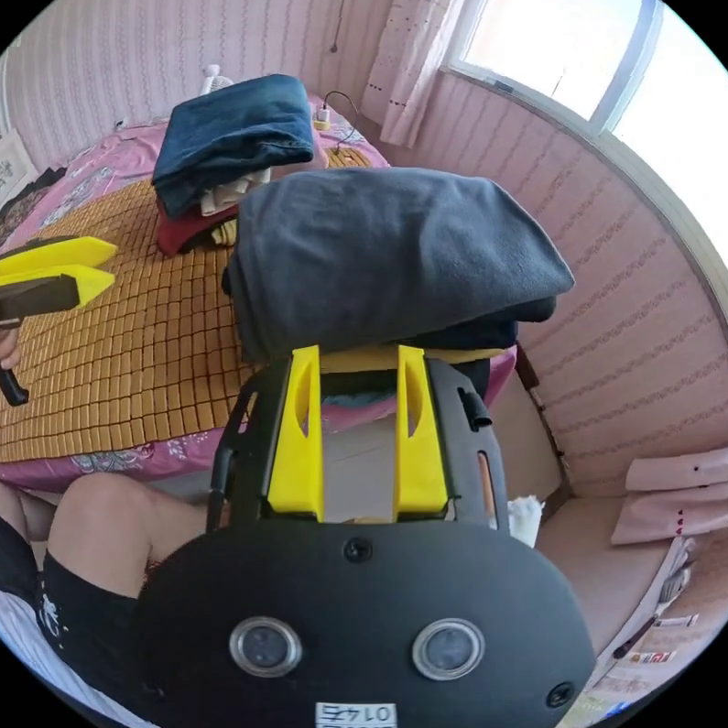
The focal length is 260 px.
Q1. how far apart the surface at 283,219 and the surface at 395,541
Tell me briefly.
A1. Around 25.2 centimetres.

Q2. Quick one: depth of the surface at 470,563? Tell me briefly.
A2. Looks like 4.3 centimetres.

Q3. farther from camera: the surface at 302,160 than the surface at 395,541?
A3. Yes

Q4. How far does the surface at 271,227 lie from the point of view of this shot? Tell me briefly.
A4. Depth: 20.7 centimetres.

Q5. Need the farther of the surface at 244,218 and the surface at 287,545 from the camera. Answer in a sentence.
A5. That's the surface at 244,218.

